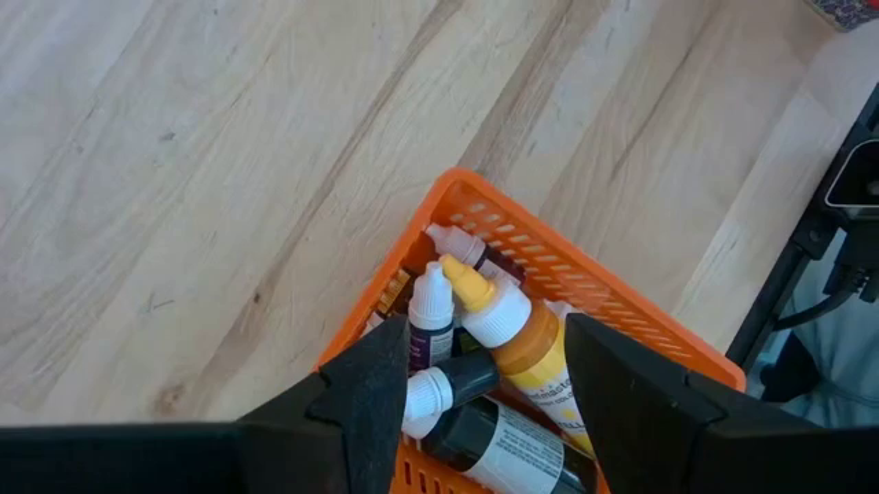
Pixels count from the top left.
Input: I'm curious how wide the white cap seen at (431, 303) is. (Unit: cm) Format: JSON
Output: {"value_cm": 1.5}
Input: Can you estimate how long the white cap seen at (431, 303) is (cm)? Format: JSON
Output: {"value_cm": 2.5}
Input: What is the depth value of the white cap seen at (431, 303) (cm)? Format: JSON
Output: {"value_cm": 16.9}
